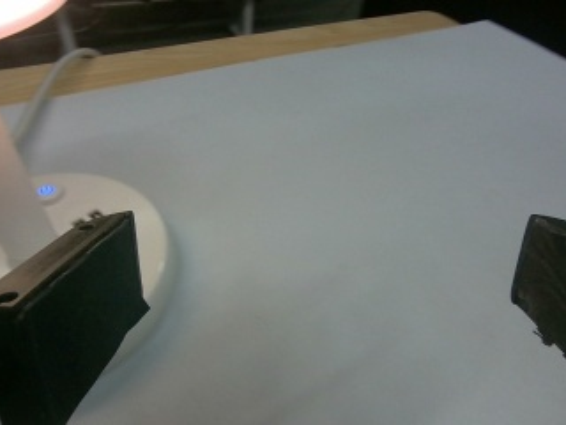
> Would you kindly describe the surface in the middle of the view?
It is a plain, flat, pale blue-grey surface with nothing on its middle area.
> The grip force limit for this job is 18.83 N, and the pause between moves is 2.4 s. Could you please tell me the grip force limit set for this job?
18.83 N
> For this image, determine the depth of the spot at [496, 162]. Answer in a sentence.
In camera coordinates, the spot at [496, 162] has a depth of 322mm.
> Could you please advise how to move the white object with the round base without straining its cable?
Lift it gently by its base and keep the cable slack.
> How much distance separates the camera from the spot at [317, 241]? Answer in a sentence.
Judging by eye, the spot at [317, 241] is 242mm from the camera.
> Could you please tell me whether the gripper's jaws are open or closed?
The jaws are open, with a wide gap between them.
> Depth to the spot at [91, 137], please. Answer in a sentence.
Seen from the camera, the spot at [91, 137] lies at a depth of 285mm.
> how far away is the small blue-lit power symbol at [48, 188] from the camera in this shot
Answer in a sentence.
The camera sees the small blue-lit power symbol at [48, 188] at a depth of 206mm.
